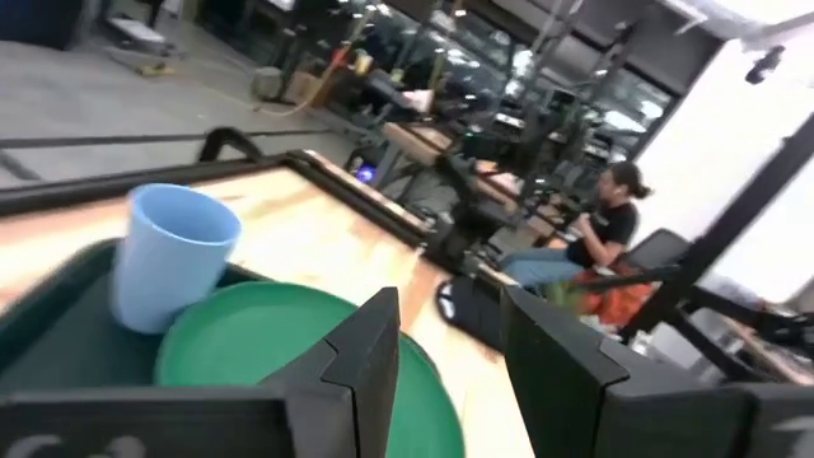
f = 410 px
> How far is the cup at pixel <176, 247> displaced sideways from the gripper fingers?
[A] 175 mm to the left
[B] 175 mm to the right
A
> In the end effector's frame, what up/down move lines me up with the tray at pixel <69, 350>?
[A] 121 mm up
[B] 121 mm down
B
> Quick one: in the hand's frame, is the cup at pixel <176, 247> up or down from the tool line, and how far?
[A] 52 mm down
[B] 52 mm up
A
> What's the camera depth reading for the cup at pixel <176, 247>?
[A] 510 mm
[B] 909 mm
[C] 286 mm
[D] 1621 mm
C
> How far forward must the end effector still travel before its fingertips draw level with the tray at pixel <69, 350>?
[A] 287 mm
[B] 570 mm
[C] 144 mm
C
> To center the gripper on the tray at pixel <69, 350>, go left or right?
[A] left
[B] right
A
